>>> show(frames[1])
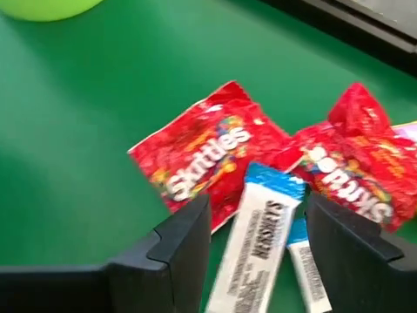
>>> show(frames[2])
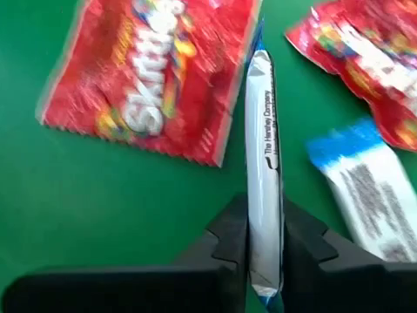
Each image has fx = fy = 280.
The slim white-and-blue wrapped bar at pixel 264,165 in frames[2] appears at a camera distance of 83 millimeters.
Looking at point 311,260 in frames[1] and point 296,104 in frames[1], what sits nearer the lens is point 311,260 in frames[1].
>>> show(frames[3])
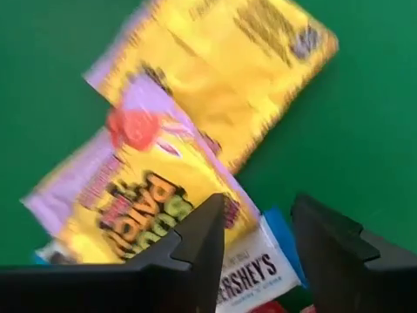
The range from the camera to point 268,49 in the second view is 121 millimeters.
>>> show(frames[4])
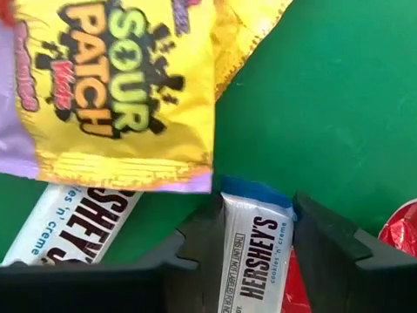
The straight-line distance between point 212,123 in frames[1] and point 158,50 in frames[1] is 71 millimeters.
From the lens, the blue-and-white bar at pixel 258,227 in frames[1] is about 151 millimeters away.
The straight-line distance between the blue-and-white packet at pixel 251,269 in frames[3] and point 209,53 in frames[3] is 85 millimeters.
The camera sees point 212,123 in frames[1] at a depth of 175 millimeters.
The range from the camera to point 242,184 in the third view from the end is 111 millimeters.
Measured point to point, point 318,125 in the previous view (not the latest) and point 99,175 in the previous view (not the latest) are 92 millimeters apart.
